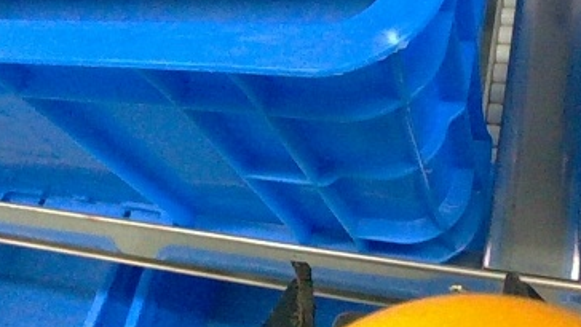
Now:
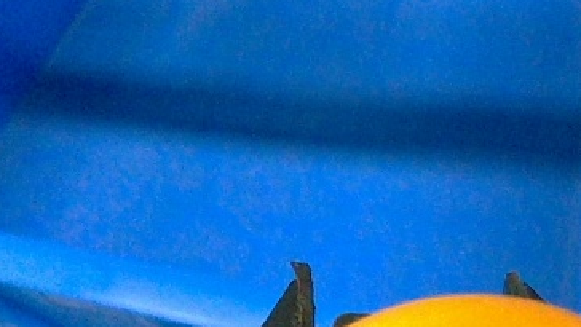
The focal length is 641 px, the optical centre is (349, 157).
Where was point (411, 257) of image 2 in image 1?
hidden
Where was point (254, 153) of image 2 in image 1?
[177, 16]
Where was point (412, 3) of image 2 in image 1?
out of view
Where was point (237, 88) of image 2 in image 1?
out of view
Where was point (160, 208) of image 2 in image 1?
hidden
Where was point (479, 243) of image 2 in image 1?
hidden
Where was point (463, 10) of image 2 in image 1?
out of view
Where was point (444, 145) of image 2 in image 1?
out of view
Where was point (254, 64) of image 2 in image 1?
out of view
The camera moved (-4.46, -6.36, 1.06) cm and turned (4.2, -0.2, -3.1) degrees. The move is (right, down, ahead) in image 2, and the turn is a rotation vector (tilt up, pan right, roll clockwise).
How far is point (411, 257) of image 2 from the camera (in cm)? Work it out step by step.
In image 1: hidden, so can't triangulate
Depth by eye ≈ 33.9 cm
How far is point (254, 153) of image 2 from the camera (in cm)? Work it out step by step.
In image 1: (177, 16)
Lens distortion: small
With the camera's turn undone = (177, 16) rotated by (-4.2, 0.2, 3.1) degrees = (188, 56)
Disparity in y = 56 - 153 = -97 px
Pixels from centre = 56 - 157 = -101 px
Depth = (focal length * move down - pixels from centre * move ahead) / disparity = (641 * (-6.36) - (-101) * 1.06) / (-97) = (-4076.76 - (-107.06)) / (-97) = -3969.7 / (-97) = 40.9 cm
